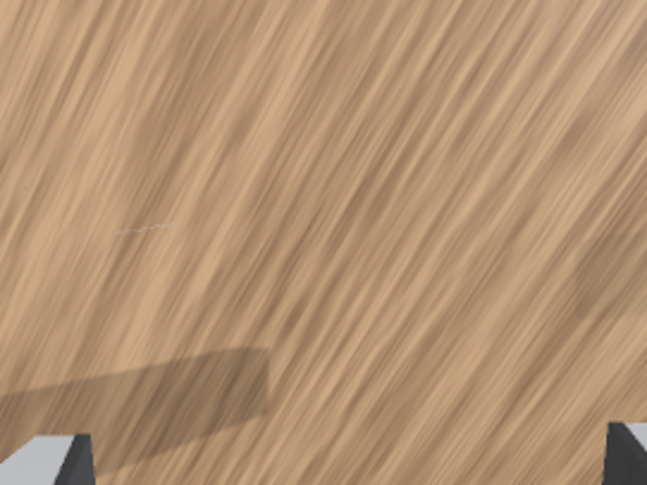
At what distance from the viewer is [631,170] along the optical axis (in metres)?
0.21

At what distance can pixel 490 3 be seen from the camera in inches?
7.61

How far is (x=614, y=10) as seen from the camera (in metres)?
0.20

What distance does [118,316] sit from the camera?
0.700 ft

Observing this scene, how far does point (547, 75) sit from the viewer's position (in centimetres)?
19.9

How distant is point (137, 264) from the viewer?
0.21 meters

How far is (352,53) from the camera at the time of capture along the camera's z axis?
0.642 ft
